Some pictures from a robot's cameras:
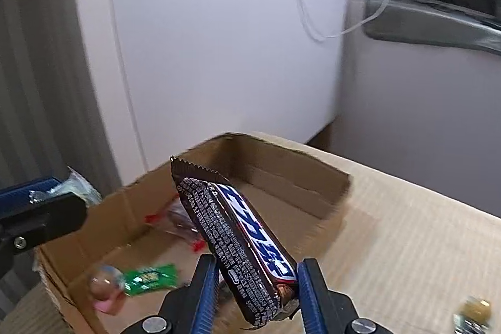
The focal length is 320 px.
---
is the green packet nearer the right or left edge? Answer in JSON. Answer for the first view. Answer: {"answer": "left"}
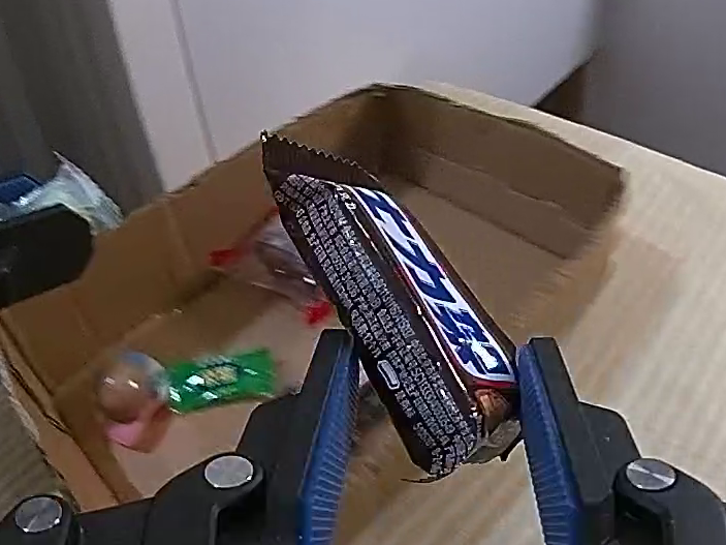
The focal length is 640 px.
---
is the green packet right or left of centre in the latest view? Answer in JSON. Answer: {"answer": "left"}
